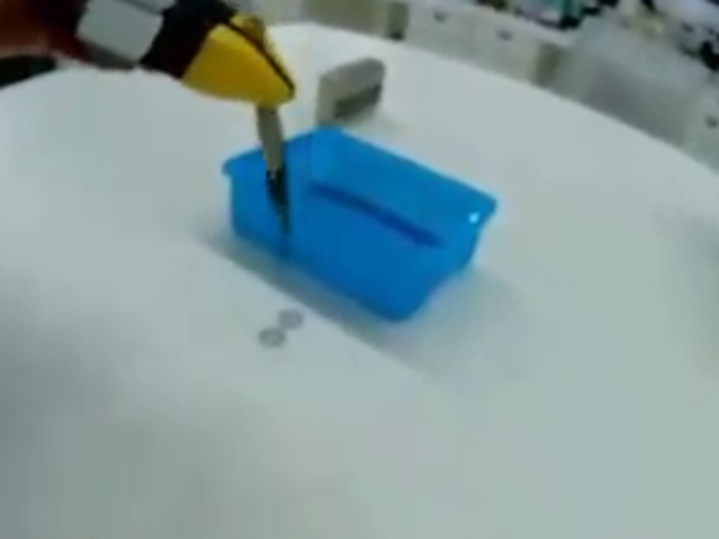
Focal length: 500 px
depth to the tweezers @ (276, 167) - 24 cm
the container @ (378, 217) depth estimate - 41 cm
d_depth(the spot at (385, 103), the washers @ (281, 328)) - 39 cm
